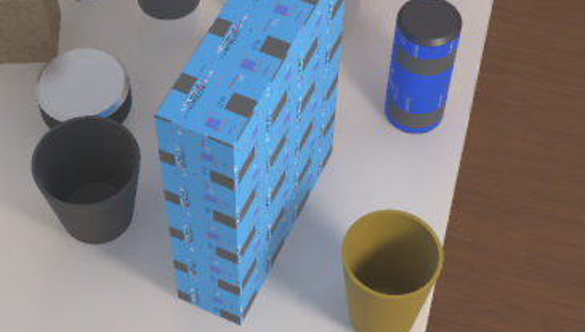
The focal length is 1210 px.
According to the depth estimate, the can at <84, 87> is 106.5 cm from the camera.
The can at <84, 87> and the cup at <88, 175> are 8.3 cm apart.
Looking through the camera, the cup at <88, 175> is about 104.0 cm away.
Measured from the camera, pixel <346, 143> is 108.0 cm away.
